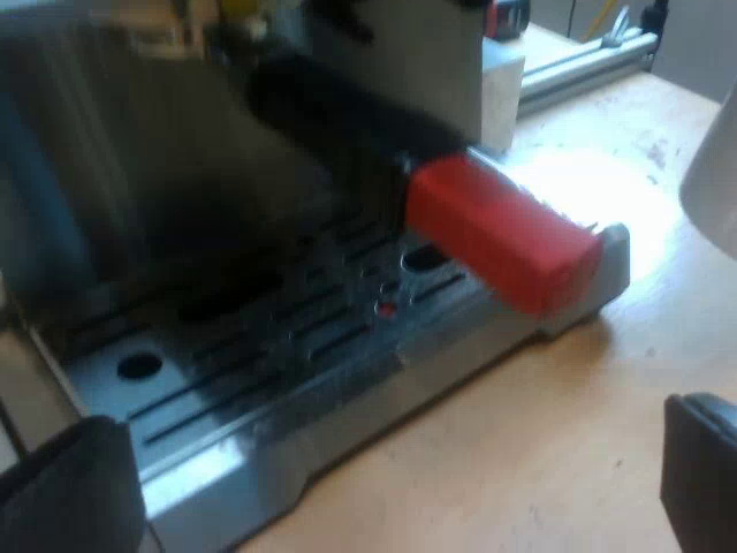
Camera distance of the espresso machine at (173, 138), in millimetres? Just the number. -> 314
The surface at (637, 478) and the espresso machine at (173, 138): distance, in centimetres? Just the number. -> 26
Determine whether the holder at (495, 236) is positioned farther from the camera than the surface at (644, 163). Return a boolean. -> false
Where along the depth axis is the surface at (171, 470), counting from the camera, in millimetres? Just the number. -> 263
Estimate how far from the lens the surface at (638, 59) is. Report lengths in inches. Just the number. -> 26
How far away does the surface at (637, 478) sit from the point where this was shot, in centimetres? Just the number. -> 33
